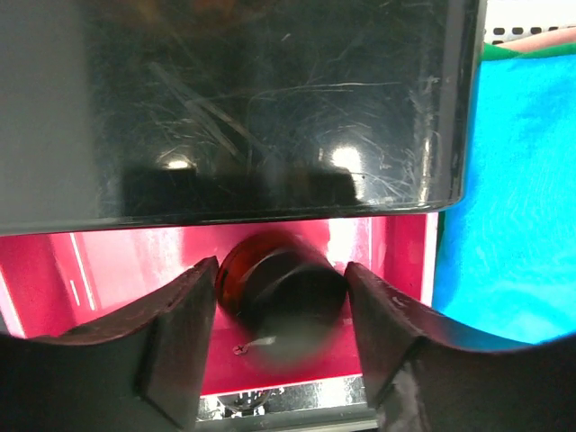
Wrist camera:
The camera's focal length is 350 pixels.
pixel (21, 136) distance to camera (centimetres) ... 9.4
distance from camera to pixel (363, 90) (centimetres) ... 10.3
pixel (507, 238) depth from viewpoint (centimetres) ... 22.0
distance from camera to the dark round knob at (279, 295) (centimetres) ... 12.9
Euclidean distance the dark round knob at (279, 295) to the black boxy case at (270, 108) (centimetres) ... 6.7
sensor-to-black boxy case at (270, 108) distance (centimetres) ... 10.1
